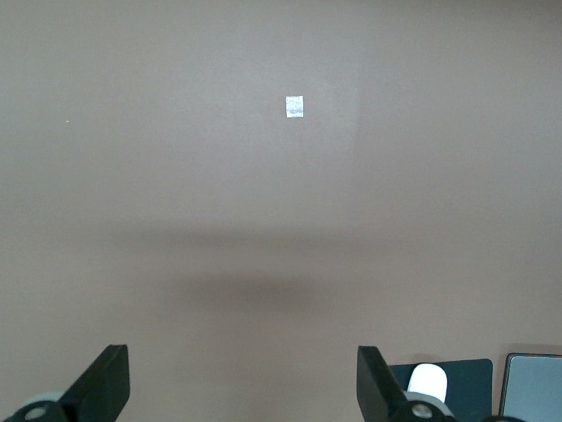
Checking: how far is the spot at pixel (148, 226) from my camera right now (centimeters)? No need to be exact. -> Roughly 57 centimeters.
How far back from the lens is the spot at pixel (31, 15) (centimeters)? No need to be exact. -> Roughly 52 centimeters.
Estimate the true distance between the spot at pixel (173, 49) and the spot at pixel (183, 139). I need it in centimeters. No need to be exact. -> Roughly 13 centimeters.
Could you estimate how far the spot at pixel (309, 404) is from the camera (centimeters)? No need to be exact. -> Roughly 62 centimeters.
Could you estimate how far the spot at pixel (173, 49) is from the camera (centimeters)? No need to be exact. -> Roughly 54 centimeters.
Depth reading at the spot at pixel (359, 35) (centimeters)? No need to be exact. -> Roughly 54 centimeters.
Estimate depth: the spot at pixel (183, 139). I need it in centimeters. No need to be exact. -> Roughly 55 centimeters.
